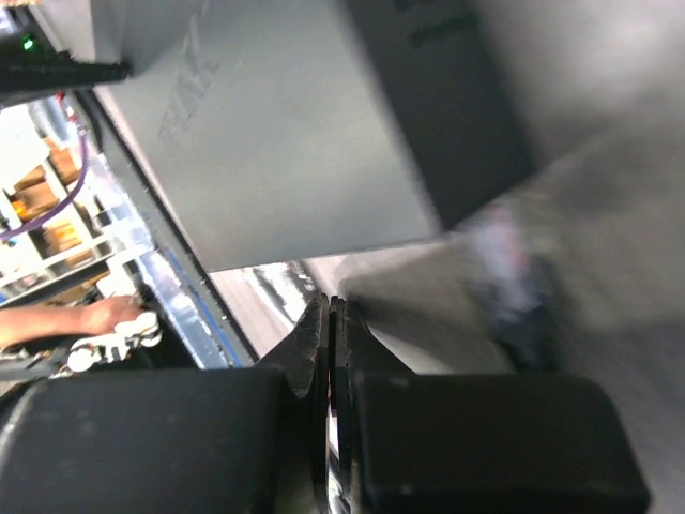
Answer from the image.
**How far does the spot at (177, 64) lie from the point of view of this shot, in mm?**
103 mm

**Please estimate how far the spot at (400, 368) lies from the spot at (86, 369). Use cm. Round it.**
96 cm

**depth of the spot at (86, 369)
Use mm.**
849 mm

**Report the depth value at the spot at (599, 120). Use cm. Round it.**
6 cm

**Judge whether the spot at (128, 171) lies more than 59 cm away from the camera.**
no

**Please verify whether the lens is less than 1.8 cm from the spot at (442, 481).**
no

